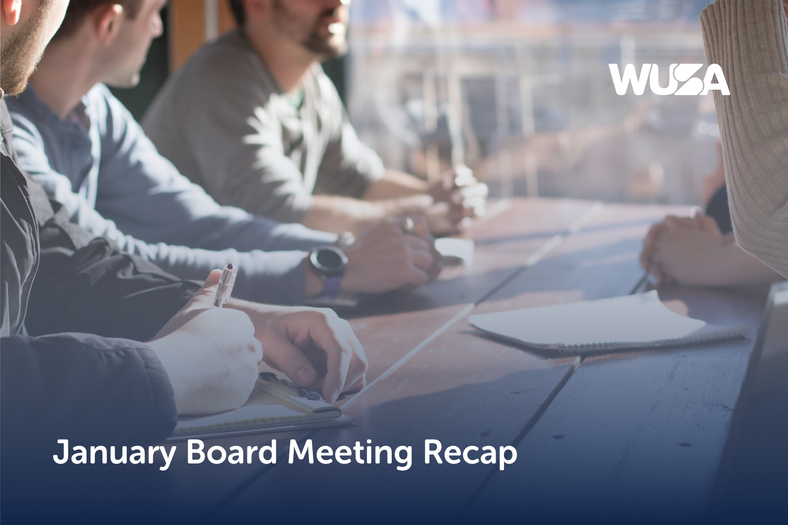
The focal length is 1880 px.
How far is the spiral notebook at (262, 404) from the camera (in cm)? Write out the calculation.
Endpoints: (172, 434), (350, 418)
Physical size ≈ 16.6 cm
Apparent size = √((350 − 172)² + (434 − 418)²) = 179 px
Depth = focal length × physical size / apparent size = 1880 × 16.6 / 179 = 174.3 cm
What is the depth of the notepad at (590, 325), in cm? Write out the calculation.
Endpoints: (469, 318), (746, 331)
Physical size ≈ 29.2 cm
Apparent size = √((746 − 469)² + (331 − 318)²) = 277 px
Depth = focal length × physical size / apparent size = 1880 × 29.2 / 277 = 198.2 cm
